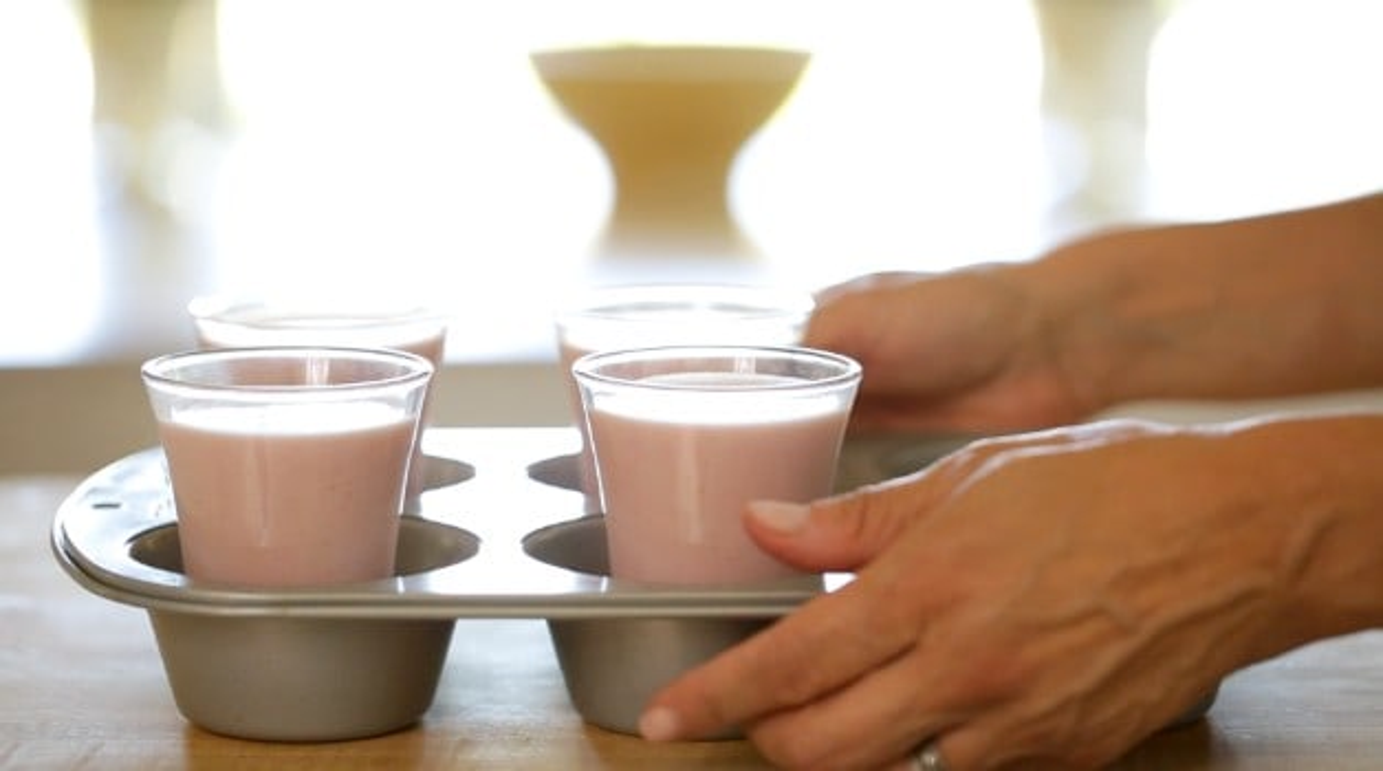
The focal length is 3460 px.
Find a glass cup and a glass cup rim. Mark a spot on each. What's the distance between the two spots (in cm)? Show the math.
Glass cup: at (287, 459), depth: about 87.5 cm
Glass cup rim: at (285, 353), depth: about 92.2 cm
Difference across the image: about 2.8 cm
Depth difference = 92.2 - 87.5 = 4.7 cm
Distance = sqrt(difference across the image^2 + depth difference^2) = sqrt(2.8^2 + 4.7^2) = 5.5 cm
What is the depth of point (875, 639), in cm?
81.9
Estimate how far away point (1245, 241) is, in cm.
113.8
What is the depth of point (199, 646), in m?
0.886
